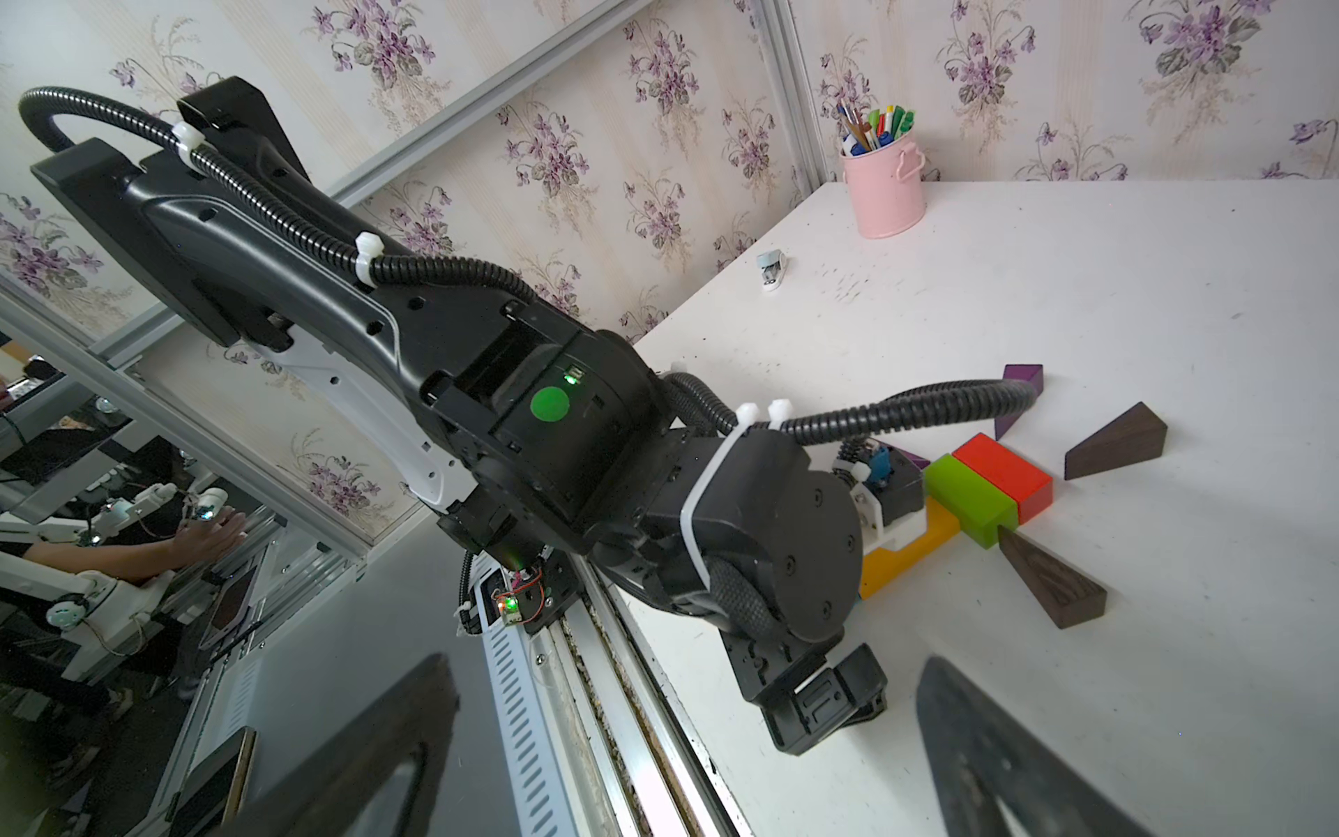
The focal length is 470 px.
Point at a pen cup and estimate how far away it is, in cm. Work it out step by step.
Position in the image: (881, 176)
Edge pixels: (878, 148), (901, 231)
Span in pixels = sqrt((901 - 878)^2 + (231 - 148)^2) = 86 px
Real span: about 11.1 cm
Distance = focal length * real span / span in pixels = 470 * 11.1 / 86 = 60.7 cm
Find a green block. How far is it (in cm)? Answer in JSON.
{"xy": [978, 503], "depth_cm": 33.5}
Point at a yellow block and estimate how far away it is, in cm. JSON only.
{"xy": [941, 521], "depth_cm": 35.4}
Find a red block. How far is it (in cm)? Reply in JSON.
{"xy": [983, 455], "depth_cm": 35.7}
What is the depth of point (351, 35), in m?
0.548
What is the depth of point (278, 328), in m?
0.313
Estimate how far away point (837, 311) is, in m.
0.606
